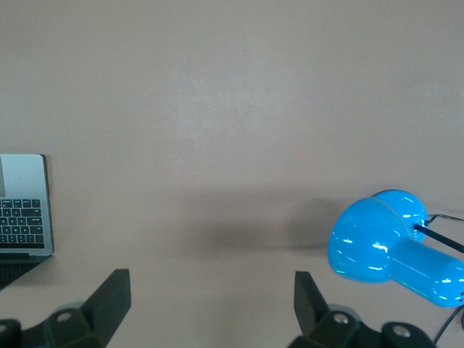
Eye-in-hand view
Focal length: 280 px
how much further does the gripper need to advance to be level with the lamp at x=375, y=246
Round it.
About 0.16 meters, forward only.
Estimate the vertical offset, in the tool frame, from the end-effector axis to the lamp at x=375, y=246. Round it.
The gripper should go 0.04 meters down.
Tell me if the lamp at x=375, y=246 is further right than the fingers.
yes
